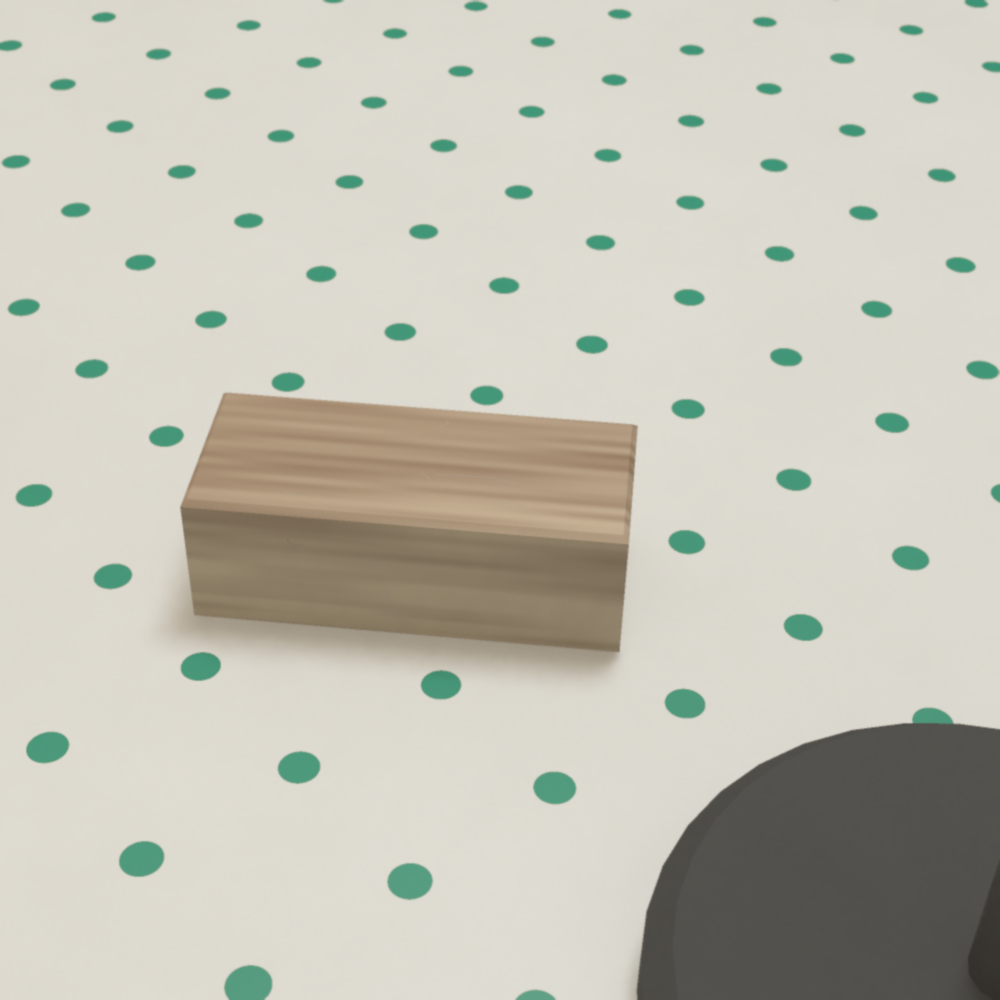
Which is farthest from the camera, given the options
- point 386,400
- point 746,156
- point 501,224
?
point 746,156

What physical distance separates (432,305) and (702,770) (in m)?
0.170

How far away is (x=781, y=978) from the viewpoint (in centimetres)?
28.2

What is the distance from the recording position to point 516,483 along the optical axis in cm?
35.4

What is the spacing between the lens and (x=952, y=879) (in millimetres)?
298

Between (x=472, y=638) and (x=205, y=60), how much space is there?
281mm

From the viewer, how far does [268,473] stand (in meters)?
0.355

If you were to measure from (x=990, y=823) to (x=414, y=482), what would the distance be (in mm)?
128

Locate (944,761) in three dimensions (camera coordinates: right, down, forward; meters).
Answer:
(0.081, 0.048, 0.318)

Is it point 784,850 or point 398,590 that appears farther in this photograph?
point 398,590

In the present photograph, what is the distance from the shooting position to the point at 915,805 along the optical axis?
31.0cm

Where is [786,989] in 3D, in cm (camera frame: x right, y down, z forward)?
(4.6, 7.8, 28.1)

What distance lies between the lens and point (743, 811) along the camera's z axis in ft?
1.012

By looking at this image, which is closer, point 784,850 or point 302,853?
point 784,850

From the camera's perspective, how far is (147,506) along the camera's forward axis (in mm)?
397

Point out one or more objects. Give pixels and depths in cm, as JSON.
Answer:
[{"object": "block", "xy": [412, 521], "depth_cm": 34.6}]

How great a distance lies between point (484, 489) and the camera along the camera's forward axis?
0.353 metres

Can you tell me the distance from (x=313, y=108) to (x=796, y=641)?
26.2 cm
